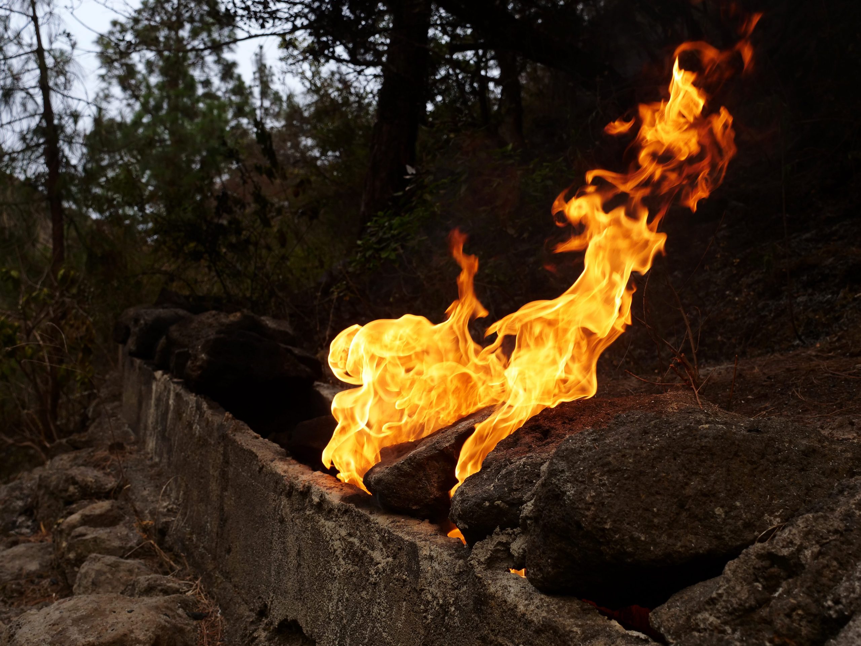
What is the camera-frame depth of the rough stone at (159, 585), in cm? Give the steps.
Edges: (122, 590), (189, 589)
True size parallel to the image plane ≈ 33.1 cm
Size in the image = √((189 - 122)² + (590 - 589)²) = 67 px
Focal length ≈ 760 px
Depth = focal length × true size / size in the image = 760 × 33.1 / 67 = 375.5 cm
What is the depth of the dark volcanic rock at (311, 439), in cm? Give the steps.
Edges: (325, 415), (314, 469)
True size parallel to the image plane ≈ 27.9 cm
Size in the image = √((325 - 314)² + (469 - 415)²) = 55 px
Depth = focal length × true size / size in the image = 760 × 27.9 / 55 = 385.5 cm
